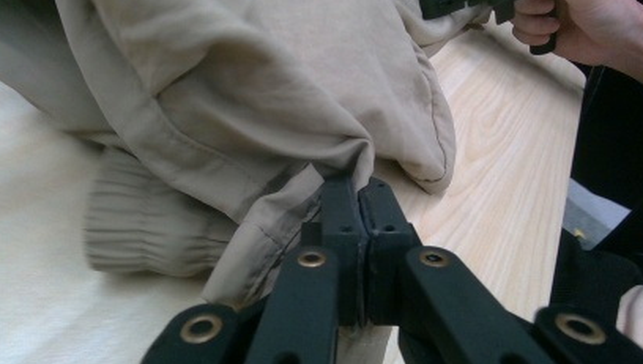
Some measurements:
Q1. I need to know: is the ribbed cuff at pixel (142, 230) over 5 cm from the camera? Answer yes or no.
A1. yes

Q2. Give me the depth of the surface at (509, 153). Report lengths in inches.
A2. 9.9 in or so.

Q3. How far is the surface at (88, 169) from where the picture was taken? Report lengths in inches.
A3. 5.4 in, roughly.

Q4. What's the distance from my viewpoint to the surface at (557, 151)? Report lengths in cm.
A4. About 28.1 cm from the camera.

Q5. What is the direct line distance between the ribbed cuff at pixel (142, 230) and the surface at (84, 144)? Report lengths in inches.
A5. 2.8 in

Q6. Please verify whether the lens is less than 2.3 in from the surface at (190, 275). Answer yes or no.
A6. no

